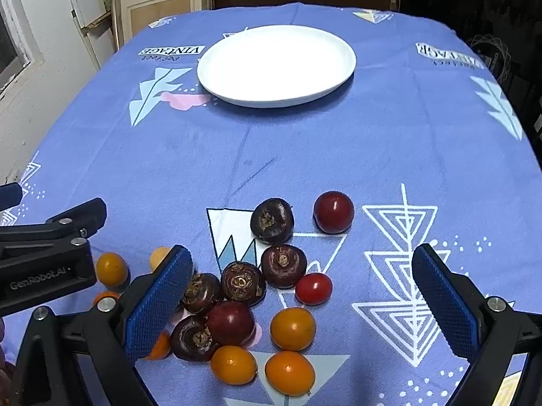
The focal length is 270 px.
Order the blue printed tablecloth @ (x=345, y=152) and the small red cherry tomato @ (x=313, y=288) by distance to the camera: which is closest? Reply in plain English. The blue printed tablecloth @ (x=345, y=152) and the small red cherry tomato @ (x=313, y=288) differ in depth, and the closer of them is the small red cherry tomato.
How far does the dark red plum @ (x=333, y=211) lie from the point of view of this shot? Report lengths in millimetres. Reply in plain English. The dark red plum @ (x=333, y=211) is at a depth of 246 mm.
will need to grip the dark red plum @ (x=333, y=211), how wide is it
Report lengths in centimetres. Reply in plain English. The dark red plum @ (x=333, y=211) measures 3.9 cm across.
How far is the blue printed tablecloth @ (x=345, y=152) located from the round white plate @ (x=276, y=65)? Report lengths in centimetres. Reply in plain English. The direct distance between the blue printed tablecloth @ (x=345, y=152) and the round white plate @ (x=276, y=65) works out to 21.6 cm.
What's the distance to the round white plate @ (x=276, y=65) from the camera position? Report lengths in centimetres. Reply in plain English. In camera coordinates, the round white plate @ (x=276, y=65) has a depth of 44.1 cm.
